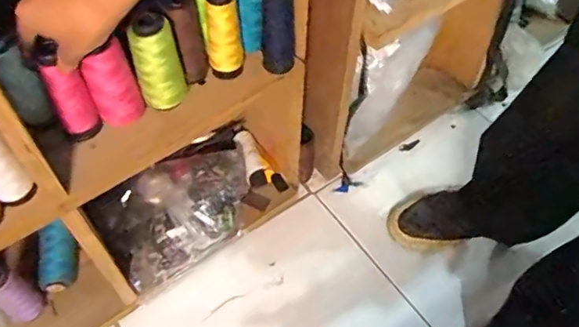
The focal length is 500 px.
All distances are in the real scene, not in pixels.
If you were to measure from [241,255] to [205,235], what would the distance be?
0.385 ft

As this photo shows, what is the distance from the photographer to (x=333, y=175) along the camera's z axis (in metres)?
0.97

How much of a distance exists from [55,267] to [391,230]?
557mm

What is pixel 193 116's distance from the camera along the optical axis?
0.59 metres

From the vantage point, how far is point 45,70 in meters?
0.47

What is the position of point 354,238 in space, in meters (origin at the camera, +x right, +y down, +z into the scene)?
(0.113, 0.132, 0.897)

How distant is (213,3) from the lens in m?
0.54

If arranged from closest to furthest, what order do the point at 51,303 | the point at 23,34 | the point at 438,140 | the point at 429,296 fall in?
the point at 23,34 < the point at 51,303 < the point at 429,296 < the point at 438,140

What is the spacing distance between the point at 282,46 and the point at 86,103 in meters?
0.25

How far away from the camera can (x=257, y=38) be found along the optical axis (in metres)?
0.61

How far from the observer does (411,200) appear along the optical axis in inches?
37.24

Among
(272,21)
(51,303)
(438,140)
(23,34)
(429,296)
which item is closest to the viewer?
(23,34)

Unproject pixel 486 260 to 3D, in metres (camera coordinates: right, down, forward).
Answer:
(0.327, 0.161, 0.862)

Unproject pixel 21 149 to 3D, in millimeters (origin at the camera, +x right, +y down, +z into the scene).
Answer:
(-236, -12, 432)

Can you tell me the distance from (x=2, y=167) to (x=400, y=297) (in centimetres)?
62.3

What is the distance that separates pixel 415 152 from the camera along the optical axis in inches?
40.17

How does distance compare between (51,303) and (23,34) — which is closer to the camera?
(23,34)

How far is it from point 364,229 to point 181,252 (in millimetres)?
333

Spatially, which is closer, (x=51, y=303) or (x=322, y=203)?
(x=51, y=303)

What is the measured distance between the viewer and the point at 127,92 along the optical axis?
0.53m

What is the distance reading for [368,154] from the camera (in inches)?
37.93

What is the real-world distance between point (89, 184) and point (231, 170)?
31.1 centimetres

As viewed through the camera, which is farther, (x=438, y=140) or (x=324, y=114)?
(x=438, y=140)
